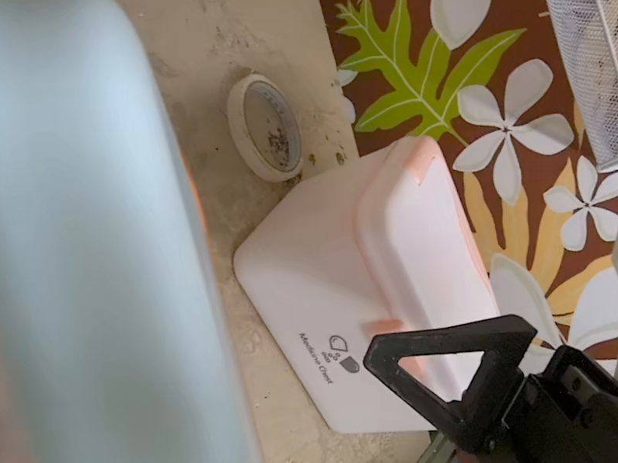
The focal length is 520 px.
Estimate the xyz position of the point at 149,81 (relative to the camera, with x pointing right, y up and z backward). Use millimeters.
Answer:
(-23, 20, -88)

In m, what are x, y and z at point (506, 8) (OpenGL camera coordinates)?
(0.233, 0.237, -0.627)

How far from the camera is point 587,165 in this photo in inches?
22.99

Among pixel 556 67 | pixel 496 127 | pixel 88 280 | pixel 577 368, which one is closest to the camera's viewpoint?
pixel 88 280

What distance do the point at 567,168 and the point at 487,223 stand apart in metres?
0.114

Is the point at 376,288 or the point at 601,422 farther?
the point at 376,288

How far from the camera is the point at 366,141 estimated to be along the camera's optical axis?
2.467 feet

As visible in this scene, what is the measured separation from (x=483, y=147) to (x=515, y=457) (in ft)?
1.628

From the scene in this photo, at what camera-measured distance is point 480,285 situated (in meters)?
0.483

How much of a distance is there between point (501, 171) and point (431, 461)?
36.4 cm

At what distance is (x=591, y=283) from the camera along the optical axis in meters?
0.588

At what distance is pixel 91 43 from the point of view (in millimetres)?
83

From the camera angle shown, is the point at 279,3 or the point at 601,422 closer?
the point at 601,422

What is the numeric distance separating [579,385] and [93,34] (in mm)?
216

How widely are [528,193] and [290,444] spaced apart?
40.1cm

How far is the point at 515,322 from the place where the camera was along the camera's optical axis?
9.11 inches

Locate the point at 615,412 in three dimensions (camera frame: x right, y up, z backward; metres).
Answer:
(0.112, -0.062, -0.171)

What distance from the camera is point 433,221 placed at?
42.2cm

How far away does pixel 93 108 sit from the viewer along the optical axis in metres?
0.081

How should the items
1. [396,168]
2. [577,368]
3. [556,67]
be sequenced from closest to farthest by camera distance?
[577,368], [396,168], [556,67]

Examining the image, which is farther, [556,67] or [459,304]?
[556,67]

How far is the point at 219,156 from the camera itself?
0.479 meters
